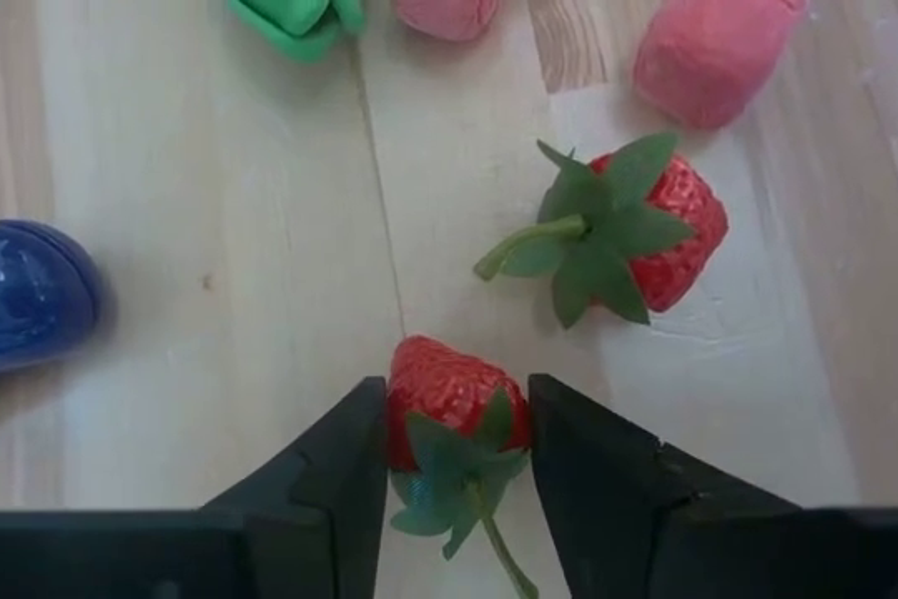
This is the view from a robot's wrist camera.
In the picture, if the toy strawberry near (627, 233) slid a little to the left, would the sideways gap between the toy strawberry near (627, 233) and the red strawberry near (446, 383) widen? no
Which side of the red strawberry near (446, 383), right or left as the camera sees it, would you poke so that it slides closer to the toy strawberry near (627, 233)? left
Suppose the image is a map with north at the top. Is the red strawberry near (446, 383) north of the toy strawberry near (627, 233)? no
If you scatter-plot the objects' pixel coordinates on matplotlib's default y-up axes without inverting them, which of the toy strawberry near (627, 233) or the red strawberry near (446, 383) is plotted higher? the red strawberry
